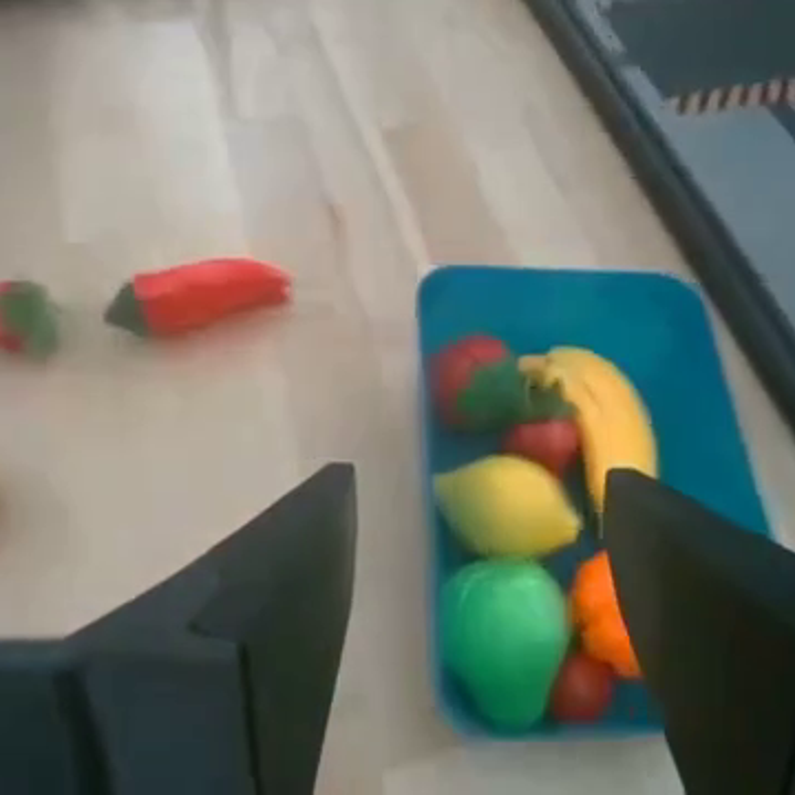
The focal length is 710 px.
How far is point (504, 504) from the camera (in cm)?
28.3
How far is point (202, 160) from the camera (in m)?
0.41
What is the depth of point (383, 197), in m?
0.41
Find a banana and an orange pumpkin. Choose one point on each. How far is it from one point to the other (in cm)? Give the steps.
Banana: pixel (577, 372), depth ≈ 32.8 cm
Orange pumpkin: pixel (597, 615), depth ≈ 27.0 cm
Offset across the image ≈ 9.4 cm
Depth offset = 32.8 - 27.0 = 5.8 cm
Straight-line distance = √(offset across the image² + depth offset²) = √(9.4² + 5.8²) = 11.0 cm
